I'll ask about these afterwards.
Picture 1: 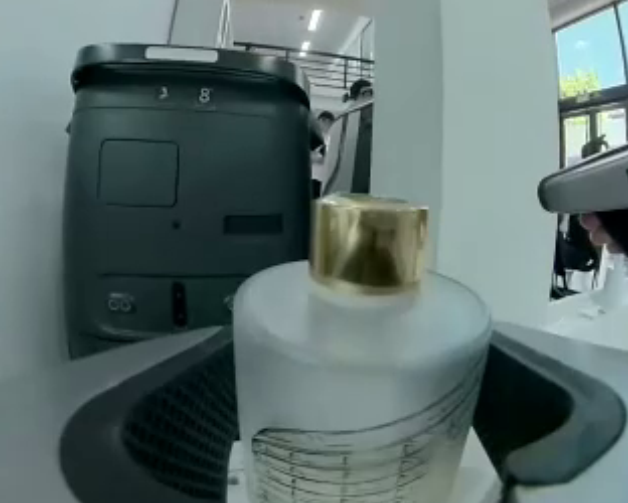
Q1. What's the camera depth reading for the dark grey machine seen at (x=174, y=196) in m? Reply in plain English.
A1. I'd say 0.533 m.

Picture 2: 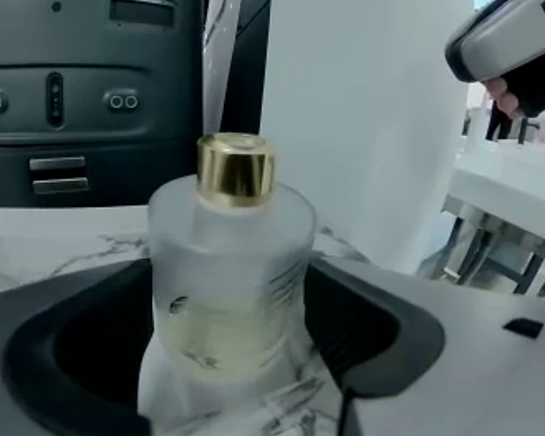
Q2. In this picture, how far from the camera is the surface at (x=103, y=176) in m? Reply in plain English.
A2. Somewhere near 0.389 m.

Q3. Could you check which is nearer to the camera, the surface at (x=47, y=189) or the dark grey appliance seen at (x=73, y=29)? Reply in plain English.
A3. The dark grey appliance seen at (x=73, y=29).

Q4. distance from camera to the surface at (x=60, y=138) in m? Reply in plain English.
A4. The depth is 0.317 m.

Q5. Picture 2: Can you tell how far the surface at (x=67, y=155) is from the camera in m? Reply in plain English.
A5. Estimated at 0.336 m.

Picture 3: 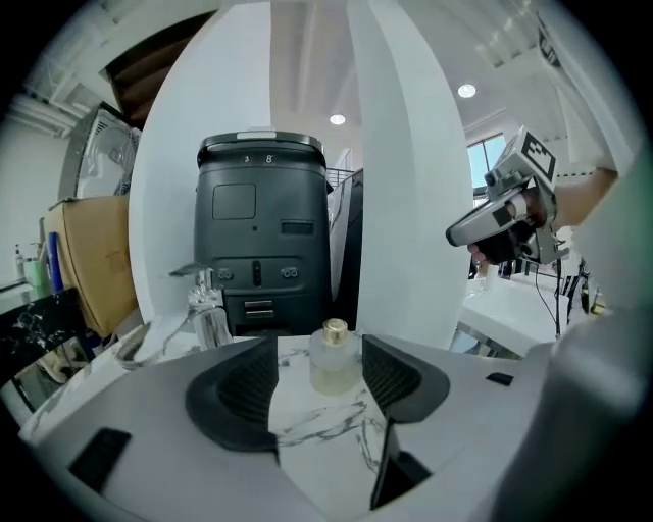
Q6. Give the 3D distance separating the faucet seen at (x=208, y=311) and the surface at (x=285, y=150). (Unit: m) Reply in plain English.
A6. It comes to 0.532 m.

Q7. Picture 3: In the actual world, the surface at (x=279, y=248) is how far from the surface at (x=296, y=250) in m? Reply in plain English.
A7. Around 0.060 m, point to point.

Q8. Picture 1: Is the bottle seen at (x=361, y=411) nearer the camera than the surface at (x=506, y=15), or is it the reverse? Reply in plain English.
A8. It looks like the bottle seen at (x=361, y=411) is nearer.

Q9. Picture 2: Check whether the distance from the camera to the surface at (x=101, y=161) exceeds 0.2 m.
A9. yes

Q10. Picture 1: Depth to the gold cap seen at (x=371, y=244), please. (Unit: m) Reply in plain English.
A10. Somewhere near 0.084 m.

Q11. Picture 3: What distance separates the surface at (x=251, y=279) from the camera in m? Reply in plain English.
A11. Looks like 0.503 m.

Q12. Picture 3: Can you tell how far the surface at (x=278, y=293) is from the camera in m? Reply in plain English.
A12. The camera is 0.531 m from the surface at (x=278, y=293).

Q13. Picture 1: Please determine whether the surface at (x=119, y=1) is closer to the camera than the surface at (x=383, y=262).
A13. no

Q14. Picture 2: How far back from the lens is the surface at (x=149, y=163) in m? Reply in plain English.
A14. Its depth is about 0.426 m.

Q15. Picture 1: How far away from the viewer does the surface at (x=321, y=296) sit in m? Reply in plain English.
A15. The depth is 0.093 m.

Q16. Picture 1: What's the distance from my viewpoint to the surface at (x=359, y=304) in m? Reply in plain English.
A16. Somewhere near 0.089 m.

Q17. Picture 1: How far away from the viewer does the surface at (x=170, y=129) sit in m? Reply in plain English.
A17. Close to 0.501 m.

